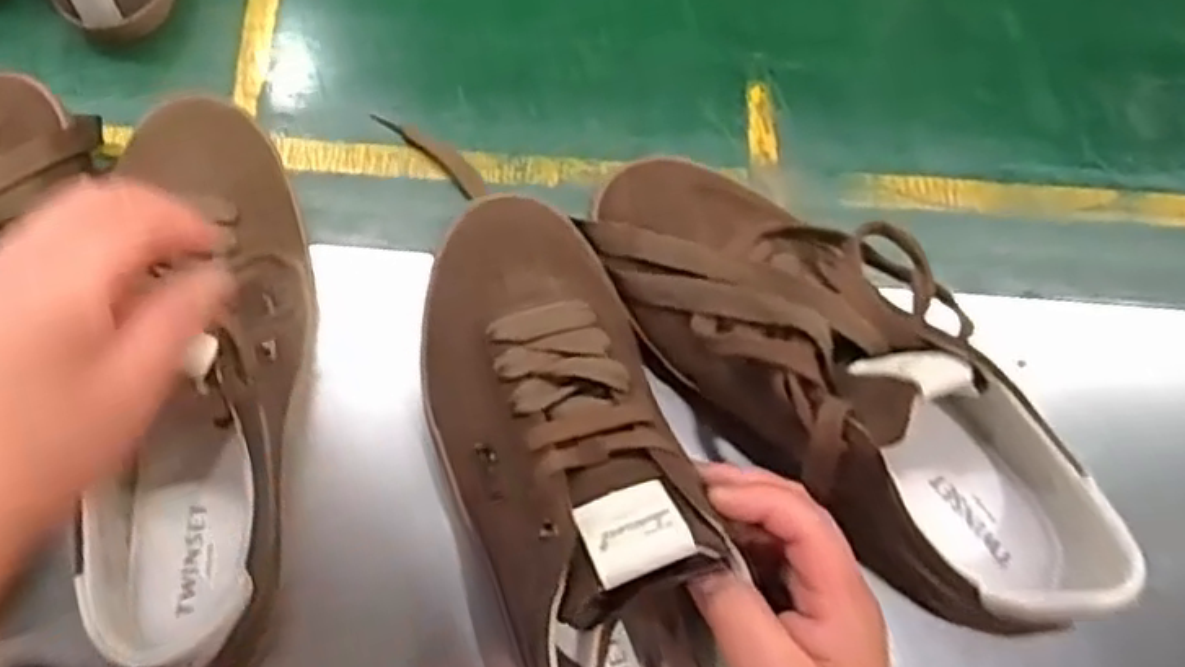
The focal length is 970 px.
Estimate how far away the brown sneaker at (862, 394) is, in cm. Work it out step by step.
Edges: (636, 161), (1116, 613)
Physical size parallel to the image plane ≈ 28.7 cm
Size in the image = sqrt((1116 - 636)^2 + (613 - 161)^2) = 659 px
Distance from the camera = focal length * physical size / size in the image = 970 * 28.7 / 659 = 42.2 cm
